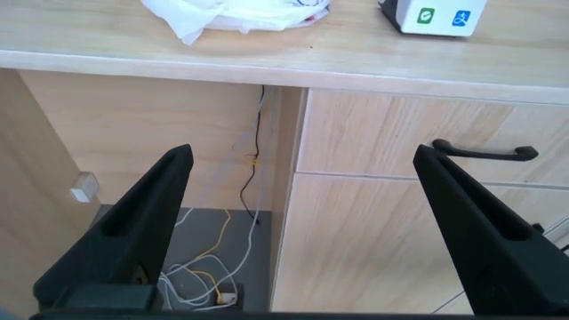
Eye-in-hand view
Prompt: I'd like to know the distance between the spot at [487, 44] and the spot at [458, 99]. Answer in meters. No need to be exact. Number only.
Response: 0.09

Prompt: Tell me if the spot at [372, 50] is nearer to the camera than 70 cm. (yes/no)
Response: yes

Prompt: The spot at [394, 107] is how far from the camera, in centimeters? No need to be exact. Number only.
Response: 31

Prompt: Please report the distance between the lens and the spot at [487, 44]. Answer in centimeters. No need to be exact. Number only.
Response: 33

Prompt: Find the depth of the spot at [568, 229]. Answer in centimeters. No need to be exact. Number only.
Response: 55

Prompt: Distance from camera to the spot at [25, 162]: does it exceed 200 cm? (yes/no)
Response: no

